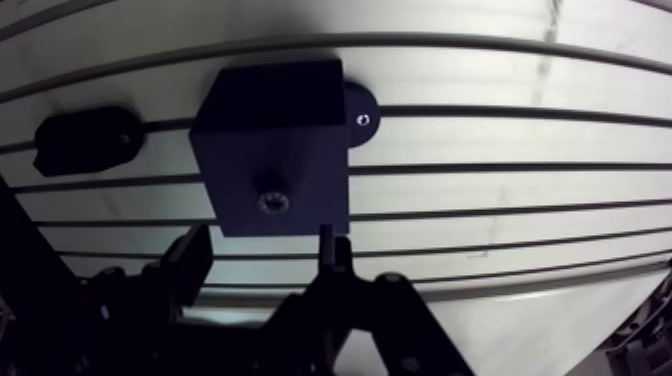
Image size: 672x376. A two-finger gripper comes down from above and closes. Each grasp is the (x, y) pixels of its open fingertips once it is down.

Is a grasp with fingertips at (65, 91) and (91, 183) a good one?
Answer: Yes

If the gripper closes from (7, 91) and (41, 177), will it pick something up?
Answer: No

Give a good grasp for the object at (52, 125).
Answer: [[67, 96], [94, 179]]

